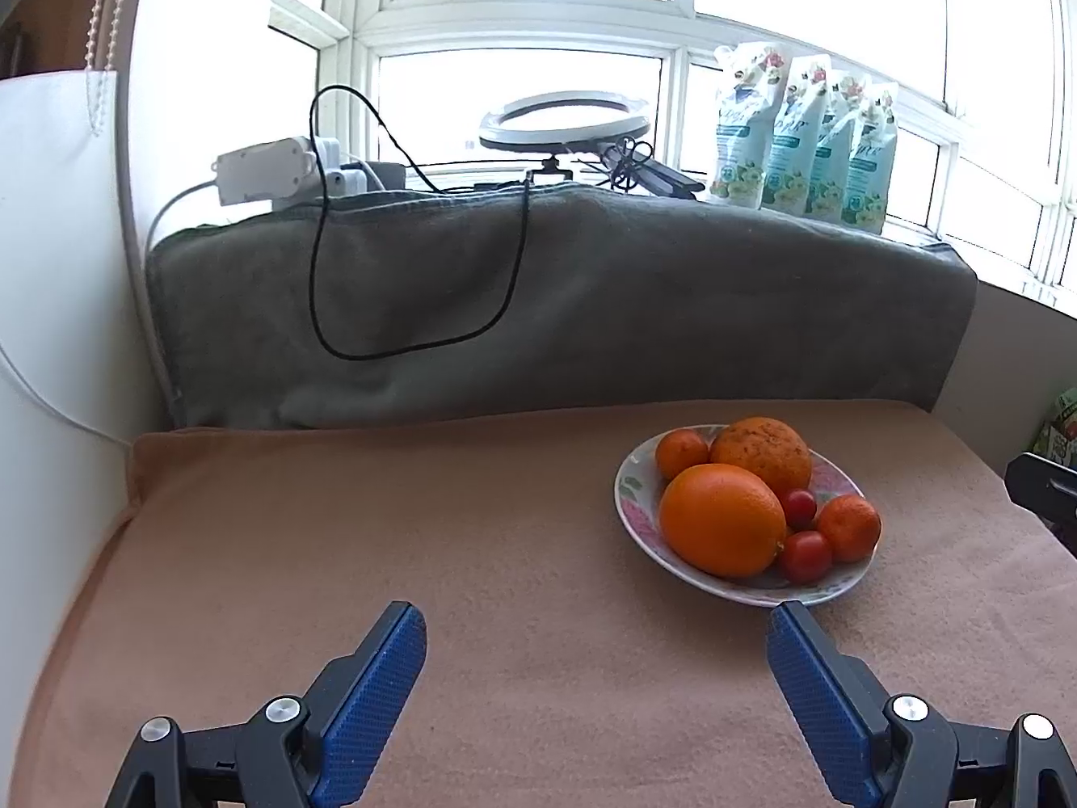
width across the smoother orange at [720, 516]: 7 centimetres
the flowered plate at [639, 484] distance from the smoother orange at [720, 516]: 8 centimetres
